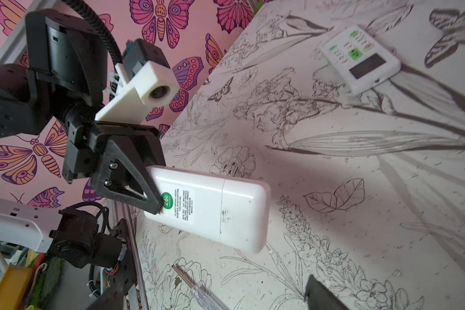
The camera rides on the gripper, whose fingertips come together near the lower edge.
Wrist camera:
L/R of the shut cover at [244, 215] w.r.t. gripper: Right
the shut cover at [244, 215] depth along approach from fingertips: 0.066m
